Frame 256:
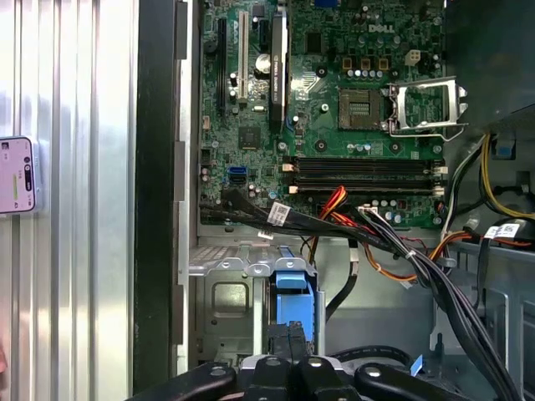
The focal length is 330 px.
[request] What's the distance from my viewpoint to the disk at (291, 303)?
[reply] About 7.4 inches.
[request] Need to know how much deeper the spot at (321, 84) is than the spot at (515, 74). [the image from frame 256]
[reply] About 3.2 inches.
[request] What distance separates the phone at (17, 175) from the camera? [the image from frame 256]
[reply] About 12.9 inches.
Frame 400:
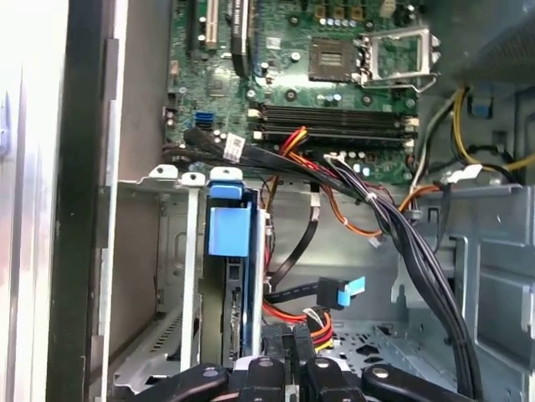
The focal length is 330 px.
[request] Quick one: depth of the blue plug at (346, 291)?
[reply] About 8.0 inches.
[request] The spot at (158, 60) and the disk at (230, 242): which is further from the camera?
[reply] The spot at (158, 60).
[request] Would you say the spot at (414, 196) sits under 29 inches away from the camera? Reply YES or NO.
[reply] YES.
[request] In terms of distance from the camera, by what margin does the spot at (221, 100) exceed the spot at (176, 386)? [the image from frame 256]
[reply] About 9.0 inches.
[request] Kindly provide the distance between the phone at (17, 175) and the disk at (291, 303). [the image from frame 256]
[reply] About 12.2 inches.
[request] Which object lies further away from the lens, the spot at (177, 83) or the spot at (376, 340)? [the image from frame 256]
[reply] The spot at (376, 340).
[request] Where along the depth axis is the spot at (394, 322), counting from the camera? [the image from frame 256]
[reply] About 13.6 inches.
